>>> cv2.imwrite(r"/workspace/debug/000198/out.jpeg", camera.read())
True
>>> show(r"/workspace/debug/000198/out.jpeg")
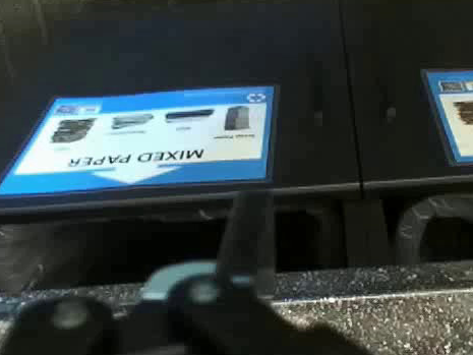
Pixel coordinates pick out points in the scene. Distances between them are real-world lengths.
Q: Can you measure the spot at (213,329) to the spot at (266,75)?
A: 87.9 cm
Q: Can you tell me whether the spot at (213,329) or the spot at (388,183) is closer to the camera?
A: the spot at (213,329)
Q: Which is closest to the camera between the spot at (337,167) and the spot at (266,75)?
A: the spot at (337,167)
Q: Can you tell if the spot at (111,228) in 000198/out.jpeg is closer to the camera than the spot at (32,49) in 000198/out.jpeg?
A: yes
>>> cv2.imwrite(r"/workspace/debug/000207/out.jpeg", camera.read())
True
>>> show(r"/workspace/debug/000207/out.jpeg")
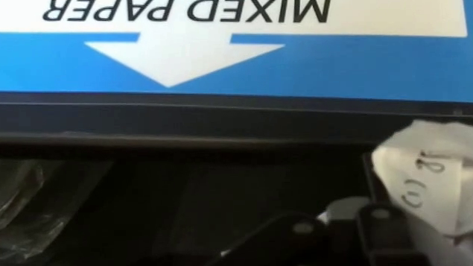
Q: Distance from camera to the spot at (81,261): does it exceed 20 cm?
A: yes
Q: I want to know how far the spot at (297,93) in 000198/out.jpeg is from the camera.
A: 92.1 cm
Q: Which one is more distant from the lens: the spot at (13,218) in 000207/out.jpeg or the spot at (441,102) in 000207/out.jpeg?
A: the spot at (13,218) in 000207/out.jpeg
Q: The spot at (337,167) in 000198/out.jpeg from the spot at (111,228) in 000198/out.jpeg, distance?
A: 27.6 cm
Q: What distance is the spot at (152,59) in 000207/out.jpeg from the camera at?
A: 25.6 cm
